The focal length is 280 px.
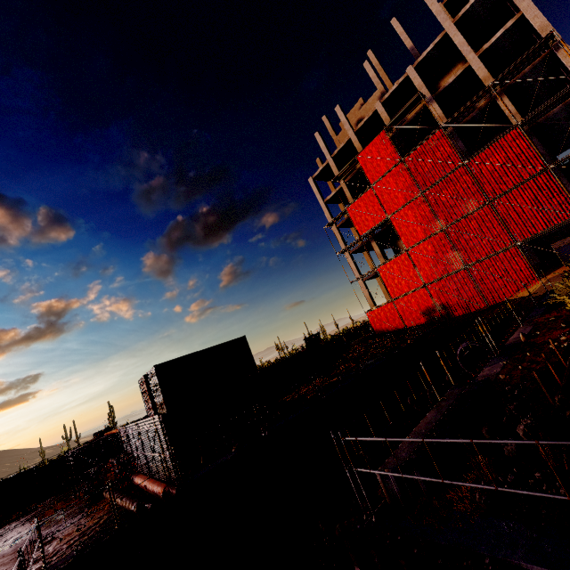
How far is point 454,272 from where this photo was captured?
2622 cm

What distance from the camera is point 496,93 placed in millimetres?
22047

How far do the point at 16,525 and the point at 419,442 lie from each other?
954 inches

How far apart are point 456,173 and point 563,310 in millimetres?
17927

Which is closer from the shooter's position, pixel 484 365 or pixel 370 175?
pixel 484 365

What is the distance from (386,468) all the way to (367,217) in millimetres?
30056

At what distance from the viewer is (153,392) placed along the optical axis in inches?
689

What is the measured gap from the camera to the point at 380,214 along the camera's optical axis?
30.8 metres

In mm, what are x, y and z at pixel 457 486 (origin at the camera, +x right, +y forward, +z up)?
(2757, 4559, -3227)

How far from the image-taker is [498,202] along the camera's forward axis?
24.6 m

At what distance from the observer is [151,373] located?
16.8 meters

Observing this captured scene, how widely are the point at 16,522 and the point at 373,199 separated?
37919 millimetres

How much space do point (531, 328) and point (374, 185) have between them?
2255 cm

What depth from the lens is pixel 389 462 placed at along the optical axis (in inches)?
201

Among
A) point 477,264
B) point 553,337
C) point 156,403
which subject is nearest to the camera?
point 553,337

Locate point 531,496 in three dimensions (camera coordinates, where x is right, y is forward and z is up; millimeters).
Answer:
(3293, 3811, -2828)

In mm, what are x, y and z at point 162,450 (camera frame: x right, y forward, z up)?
(-4847, 11281, -6540)

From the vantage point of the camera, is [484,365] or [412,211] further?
[412,211]

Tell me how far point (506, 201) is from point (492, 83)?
9.16 metres

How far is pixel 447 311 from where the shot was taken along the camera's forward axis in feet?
89.4

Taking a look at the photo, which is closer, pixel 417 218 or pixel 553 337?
pixel 553 337

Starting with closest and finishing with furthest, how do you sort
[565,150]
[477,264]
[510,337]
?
1. [510,337]
2. [477,264]
3. [565,150]

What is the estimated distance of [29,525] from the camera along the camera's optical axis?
1545 cm
